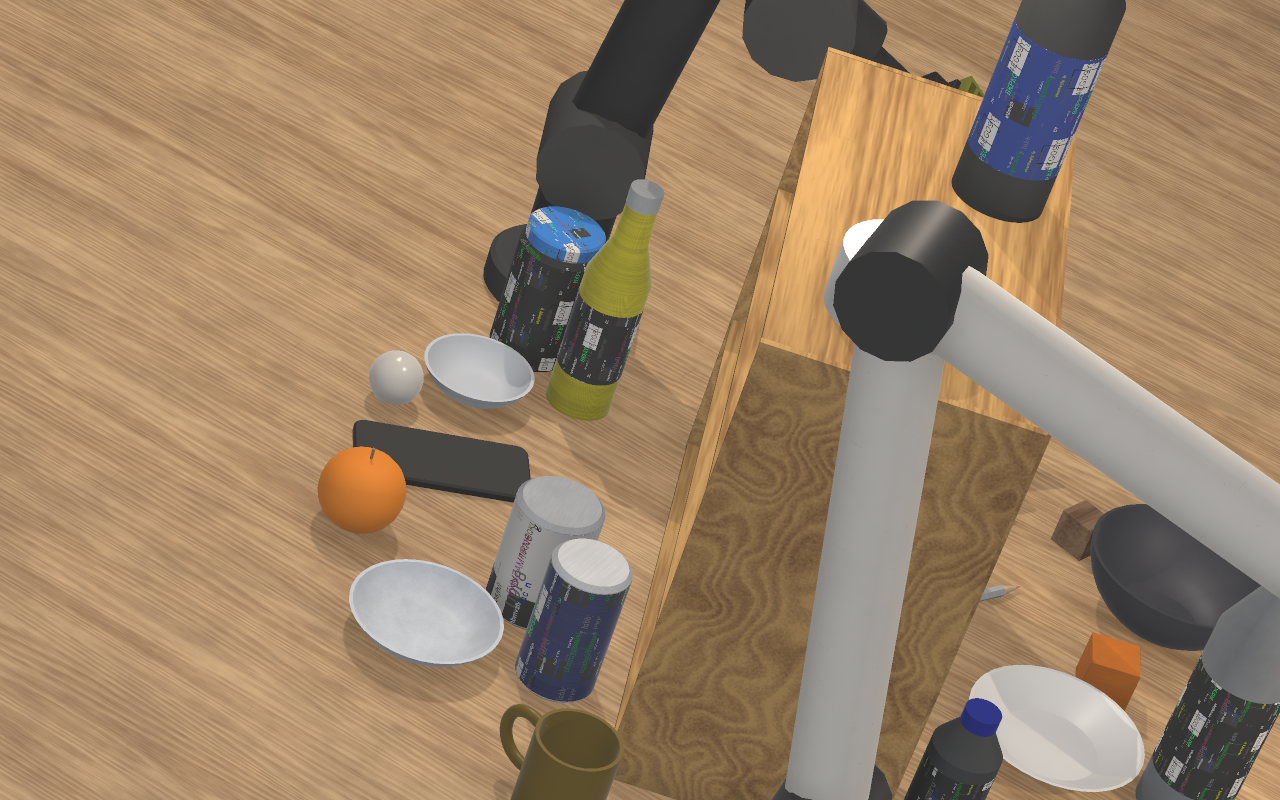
Of the surface at (1110,57) and the ball at (396,377), the one with the larger depth is the surface at (1110,57).
Seen from the camera, the plate at (1062,728) lies at a depth of 2.73 m.
The picture puts the bowl at (426,612) at a depth of 2.62 m.
